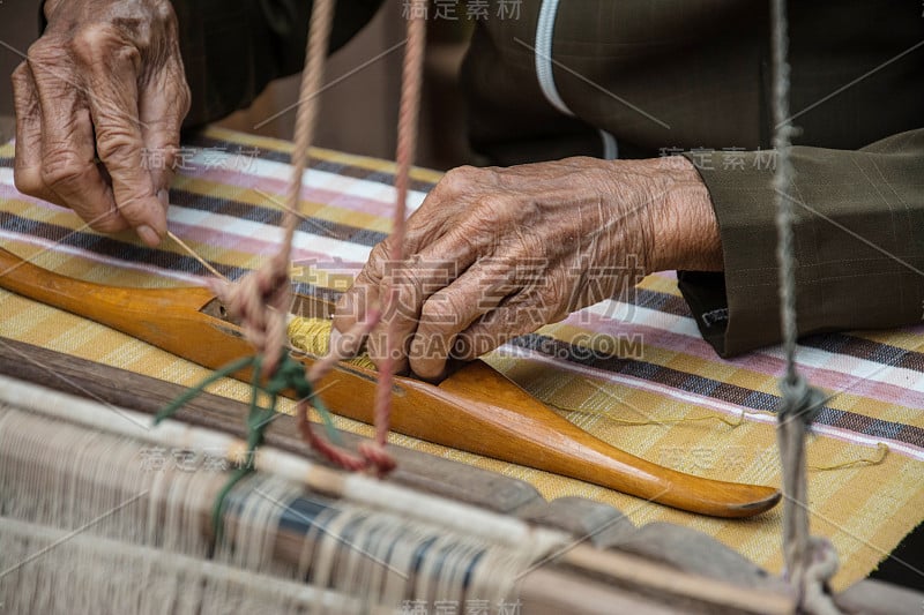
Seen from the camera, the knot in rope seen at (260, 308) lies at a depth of 0.671 metres.
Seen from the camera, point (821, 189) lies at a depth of 0.977 metres.
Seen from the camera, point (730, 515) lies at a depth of 0.839 metres.
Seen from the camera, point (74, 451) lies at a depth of 0.715 metres.
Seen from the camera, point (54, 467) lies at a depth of 0.718 metres.
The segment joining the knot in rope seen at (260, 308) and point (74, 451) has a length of 0.121 metres.
